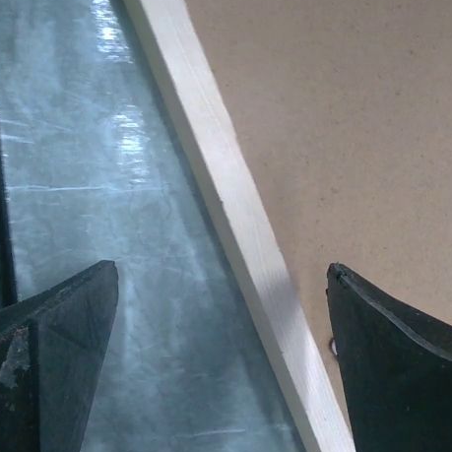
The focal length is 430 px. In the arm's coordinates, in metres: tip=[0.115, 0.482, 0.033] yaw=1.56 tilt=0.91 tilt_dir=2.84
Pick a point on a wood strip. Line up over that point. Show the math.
Wood strip: at (227, 212)
Where the gripper would land: (203, 265)
Gap right in the image ≈ 0.004 m
Gap up in the image ≈ 0.022 m
Image right, in the arm's axes = (cos(yaw), sin(yaw)) = (cos(1.56), sin(1.56)) = (0.011, 1.000)
Image up, in the arm's axes = (-sin(yaw), cos(yaw)) = (-1.000, 0.011)
Move = gap right × image right + gap up × image up = 0.004 × (0.011, 1.000) + 0.022 × (-1.000, 0.011) = (-0.022, 0.004) m
New position = tip + move = (0.115, 0.482) + (-0.022, 0.004) = (0.093, 0.486) m
Distance to move = √((-0.022)² + 0.004²) = 0.022 m
Lined up already (within 0.02 m)? 0.022 ≥ 0.02, so no
